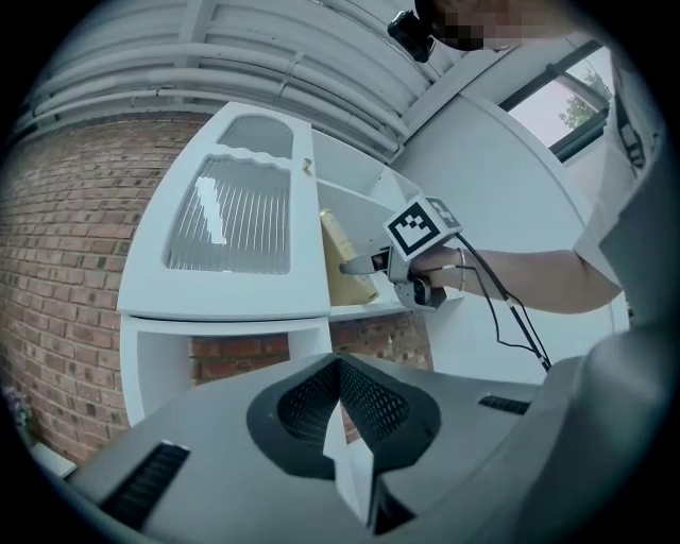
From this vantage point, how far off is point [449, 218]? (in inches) 7.3
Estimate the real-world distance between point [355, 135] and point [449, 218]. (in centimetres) 130.9
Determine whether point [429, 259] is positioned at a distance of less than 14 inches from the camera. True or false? True.
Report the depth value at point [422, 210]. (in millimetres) 179
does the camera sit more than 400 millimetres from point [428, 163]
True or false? True.
